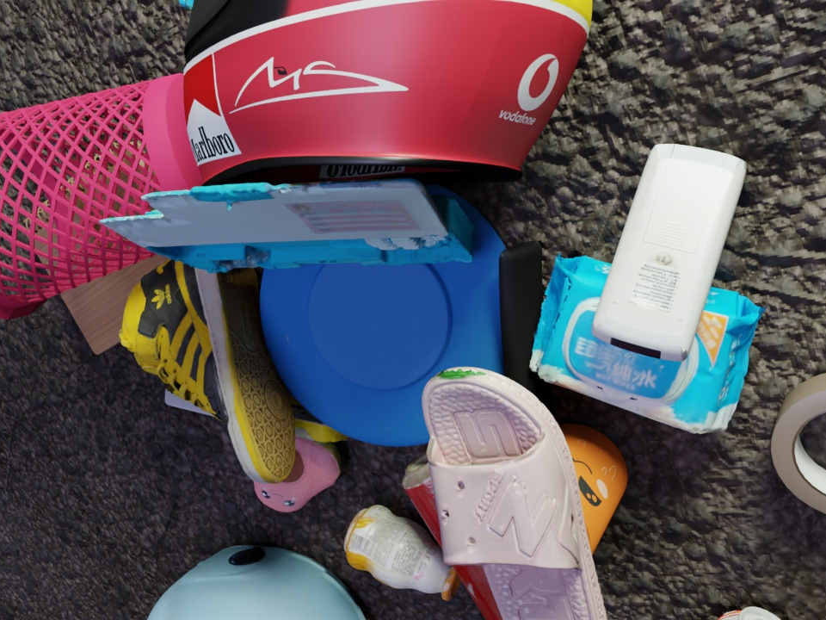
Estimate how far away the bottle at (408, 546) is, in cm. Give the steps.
Edges: (347, 528), (457, 588)
Real size parallel to the image plane ~ 11.5 cm
Apparent size = sqrt((457 - 347)**2 + (588 - 528)**2) = 125 px
Focal length ~ 790 px
Distance from the camera = focal length * real size / apparent size = 790 * 11.5 / 125 = 72.7 cm
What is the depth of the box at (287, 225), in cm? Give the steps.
Edges: (114, 232), (468, 217)
Real size parallel to the image plane ~ 23.9 cm
Apparent size = sqrt((468 - 114)**2 + (232 - 217)**2) = 354 px
Distance from the camera = focal length * real size / apparent size = 790 * 23.9 / 354 = 53.3 cm
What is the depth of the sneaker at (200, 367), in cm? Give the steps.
Edges: (129, 293), (294, 460)
Real size parallel to the image plane ~ 20.6 cm
Apparent size = sqrt((294 - 129)**2 + (460 - 293)**2) = 235 px
Distance from the camera = focal length * real size / apparent size = 790 * 20.6 / 235 = 69.3 cm
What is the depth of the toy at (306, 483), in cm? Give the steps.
Edges: (330, 444), (272, 509)
Real size parallel to the image plane ~ 8.4 cm
Apparent size = sqrt((330 - 272)**2 + (509 - 444)**2) = 87 px
Distance from the camera = focal length * real size / apparent size = 790 * 8.4 / 87 = 76.3 cm
